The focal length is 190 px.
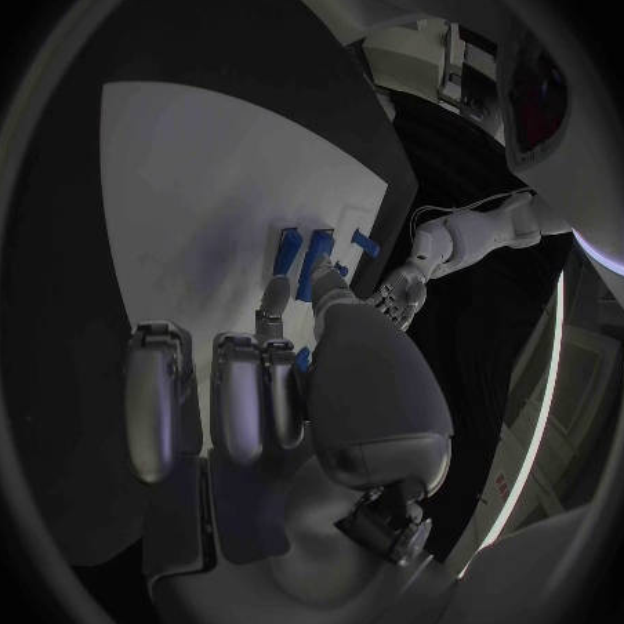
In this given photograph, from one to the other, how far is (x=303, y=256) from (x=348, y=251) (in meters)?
0.146

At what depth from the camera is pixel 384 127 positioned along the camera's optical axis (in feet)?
0.723

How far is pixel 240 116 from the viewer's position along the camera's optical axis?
0.086 meters

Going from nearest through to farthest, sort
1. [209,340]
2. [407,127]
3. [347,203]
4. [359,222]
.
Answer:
[209,340] < [347,203] < [359,222] < [407,127]

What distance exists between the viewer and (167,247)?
0.090 meters

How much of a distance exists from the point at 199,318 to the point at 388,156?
35.5 cm

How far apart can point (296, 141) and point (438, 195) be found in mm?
1432

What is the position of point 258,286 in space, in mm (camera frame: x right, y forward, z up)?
(-53, 181, 21)

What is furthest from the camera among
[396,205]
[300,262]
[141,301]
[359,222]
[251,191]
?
[396,205]

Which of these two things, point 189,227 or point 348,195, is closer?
point 189,227

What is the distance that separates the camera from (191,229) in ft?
0.322

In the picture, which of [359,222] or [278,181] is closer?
[278,181]

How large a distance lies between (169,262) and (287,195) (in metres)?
0.106

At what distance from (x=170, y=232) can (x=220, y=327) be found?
0.292ft

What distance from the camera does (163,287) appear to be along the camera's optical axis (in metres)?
0.098

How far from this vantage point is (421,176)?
1058mm

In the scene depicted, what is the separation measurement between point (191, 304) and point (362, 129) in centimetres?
24.3

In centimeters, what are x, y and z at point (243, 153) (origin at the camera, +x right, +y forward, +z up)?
(-4.4, 10.1, 8.4)

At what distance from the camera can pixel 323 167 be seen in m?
0.168

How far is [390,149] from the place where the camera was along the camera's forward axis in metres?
0.269

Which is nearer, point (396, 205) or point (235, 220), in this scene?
point (235, 220)

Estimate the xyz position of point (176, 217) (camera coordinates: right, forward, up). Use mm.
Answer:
(-79, 86, 45)

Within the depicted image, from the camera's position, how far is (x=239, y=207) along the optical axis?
0.395 feet
